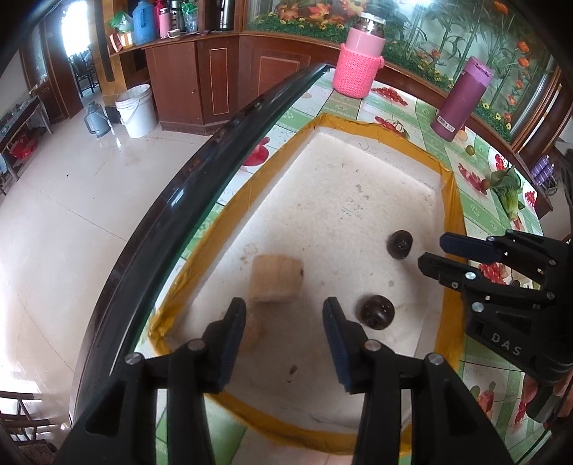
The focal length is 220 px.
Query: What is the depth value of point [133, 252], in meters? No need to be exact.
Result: Approximately 0.16 m
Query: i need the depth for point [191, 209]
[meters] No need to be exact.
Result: Approximately 0.18 m
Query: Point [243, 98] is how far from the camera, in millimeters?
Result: Approximately 1168 mm
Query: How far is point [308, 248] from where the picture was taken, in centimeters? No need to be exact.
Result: Approximately 18 cm
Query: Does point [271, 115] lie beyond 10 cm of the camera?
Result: Yep
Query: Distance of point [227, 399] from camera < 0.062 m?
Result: Nope
